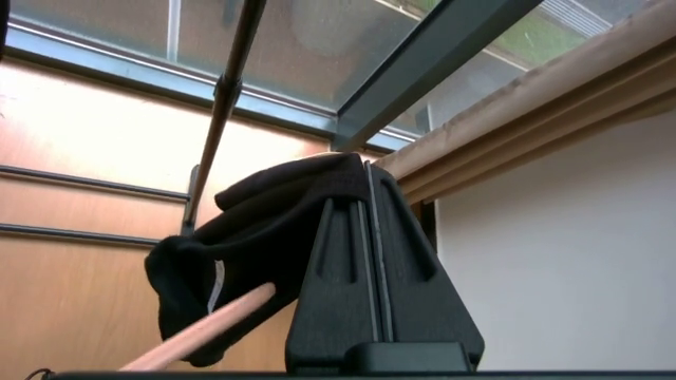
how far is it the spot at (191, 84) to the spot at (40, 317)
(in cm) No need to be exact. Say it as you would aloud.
eighty centimetres
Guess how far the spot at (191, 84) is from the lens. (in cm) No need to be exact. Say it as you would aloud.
one hundred twenty centimetres
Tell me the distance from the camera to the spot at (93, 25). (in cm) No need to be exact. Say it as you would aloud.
one hundred four centimetres
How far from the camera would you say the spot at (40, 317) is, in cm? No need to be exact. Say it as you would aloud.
eighty-five centimetres
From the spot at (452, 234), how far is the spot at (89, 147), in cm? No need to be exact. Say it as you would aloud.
one hundred twenty-five centimetres
